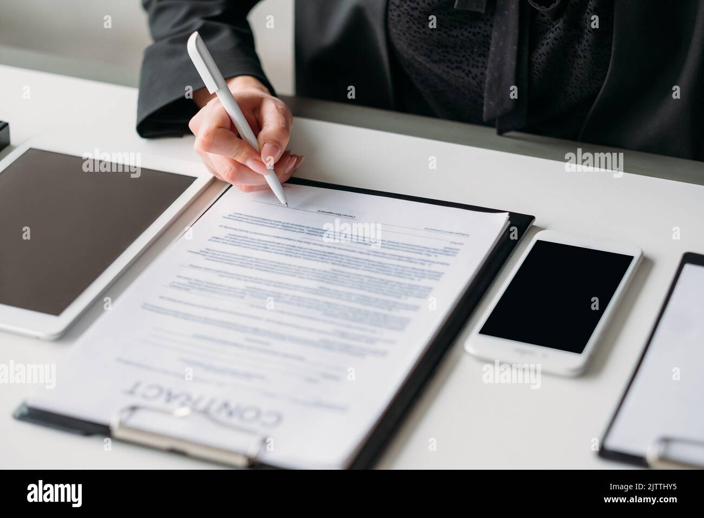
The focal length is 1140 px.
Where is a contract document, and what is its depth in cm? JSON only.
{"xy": [279, 321], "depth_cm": 69.6}
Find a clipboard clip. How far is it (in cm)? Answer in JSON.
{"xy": [180, 442], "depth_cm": 62.6}
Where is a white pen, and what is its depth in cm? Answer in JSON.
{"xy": [228, 102], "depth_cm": 80.4}
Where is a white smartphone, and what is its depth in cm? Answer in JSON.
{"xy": [556, 302], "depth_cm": 71.0}
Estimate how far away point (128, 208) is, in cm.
81.3
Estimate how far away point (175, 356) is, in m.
0.674
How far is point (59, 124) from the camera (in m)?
0.941
